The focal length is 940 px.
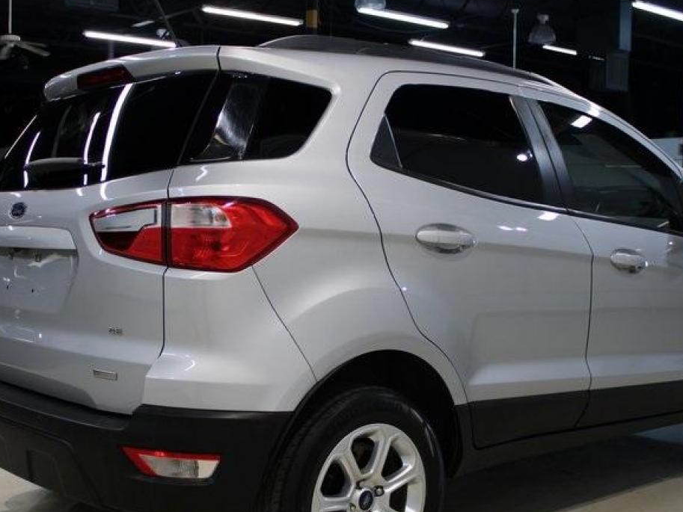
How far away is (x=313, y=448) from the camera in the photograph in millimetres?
2444

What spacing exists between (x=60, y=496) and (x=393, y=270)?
5.96ft

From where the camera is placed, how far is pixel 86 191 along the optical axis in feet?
8.32

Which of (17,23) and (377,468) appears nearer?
(377,468)

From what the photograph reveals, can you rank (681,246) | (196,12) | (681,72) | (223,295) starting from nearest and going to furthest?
(223,295), (681,246), (196,12), (681,72)

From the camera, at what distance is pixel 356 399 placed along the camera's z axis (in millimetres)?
2540

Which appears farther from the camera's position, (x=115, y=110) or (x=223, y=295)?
(x=115, y=110)

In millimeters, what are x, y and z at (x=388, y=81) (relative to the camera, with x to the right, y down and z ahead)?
(139, -519, 2843)

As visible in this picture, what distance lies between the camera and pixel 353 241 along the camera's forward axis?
2547mm

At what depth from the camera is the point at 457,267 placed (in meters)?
2.82

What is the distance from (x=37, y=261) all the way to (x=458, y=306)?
1.23 metres

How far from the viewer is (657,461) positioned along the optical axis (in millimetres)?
4348

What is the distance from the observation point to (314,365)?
2.42 m

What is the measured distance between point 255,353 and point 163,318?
0.24 metres

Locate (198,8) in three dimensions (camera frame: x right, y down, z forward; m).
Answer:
(-2.55, -4.40, 16.97)

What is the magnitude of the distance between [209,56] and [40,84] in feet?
74.7

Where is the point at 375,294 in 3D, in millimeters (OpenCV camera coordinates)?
(93, 104, 2572)

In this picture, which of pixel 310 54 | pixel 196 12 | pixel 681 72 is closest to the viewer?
pixel 310 54

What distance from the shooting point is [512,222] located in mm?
3000

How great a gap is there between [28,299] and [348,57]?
3.82 feet

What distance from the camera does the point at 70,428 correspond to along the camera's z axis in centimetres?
238

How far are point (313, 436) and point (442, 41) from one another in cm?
2149

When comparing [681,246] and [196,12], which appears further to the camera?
[196,12]
